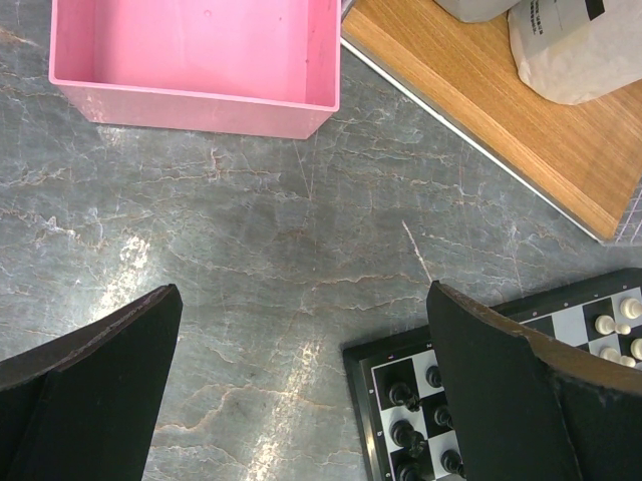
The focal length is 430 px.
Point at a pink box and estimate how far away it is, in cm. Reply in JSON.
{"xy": [218, 65], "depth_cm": 30.1}
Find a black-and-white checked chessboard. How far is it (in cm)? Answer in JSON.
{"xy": [560, 311], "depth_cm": 35.2}
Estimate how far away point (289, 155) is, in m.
0.315
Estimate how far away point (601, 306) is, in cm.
36.3
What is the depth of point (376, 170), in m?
0.331
